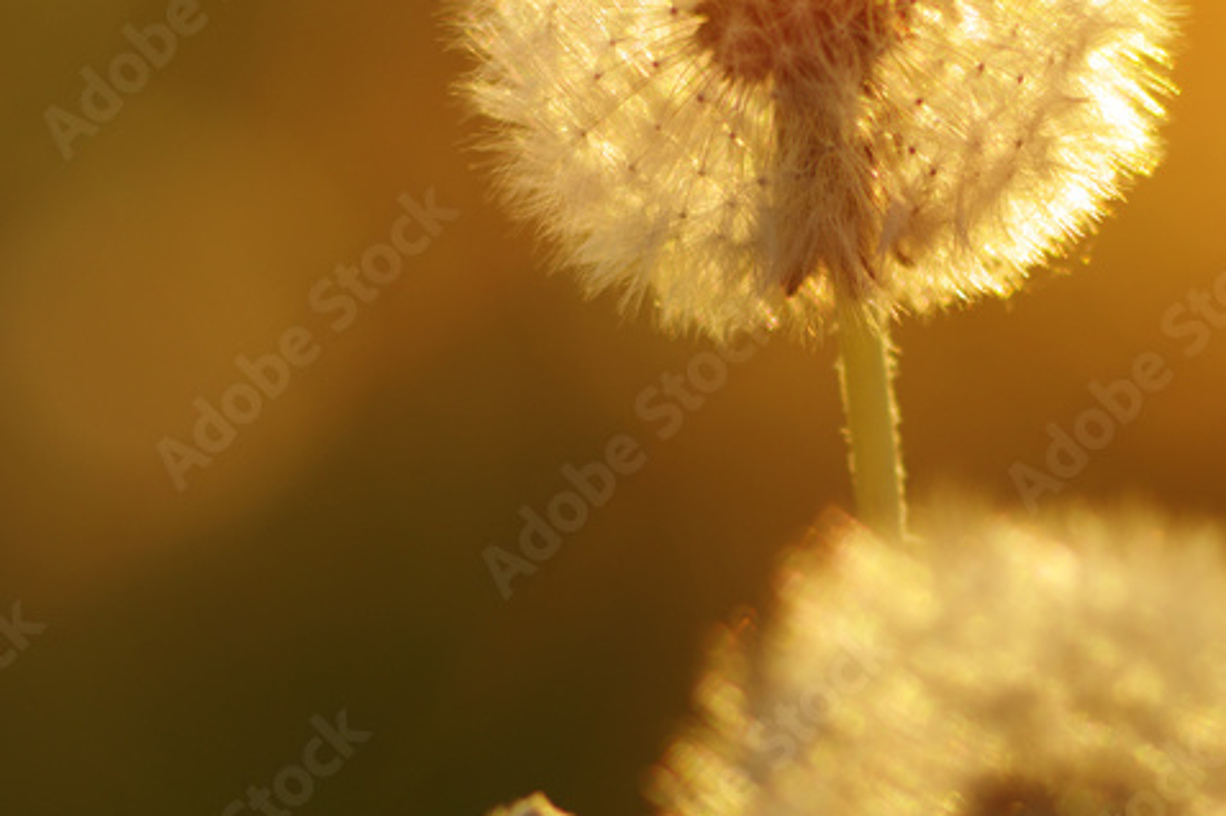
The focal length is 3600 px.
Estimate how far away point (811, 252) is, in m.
0.239
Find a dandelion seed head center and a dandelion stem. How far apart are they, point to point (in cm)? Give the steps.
Dandelion seed head center: at (806, 3), depth ≈ 23.9 cm
Dandelion stem: at (870, 416), depth ≈ 21.9 cm
Offset in the image plane ≈ 2.8 cm
Depth offset = 23.9 - 21.9 = 2.0 cm
Total distance = √(offset in the image plane² + depth offset²) = √(2.8² + 2.0²) = 3.4 cm
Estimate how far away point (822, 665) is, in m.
0.197
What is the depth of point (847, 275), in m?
0.235
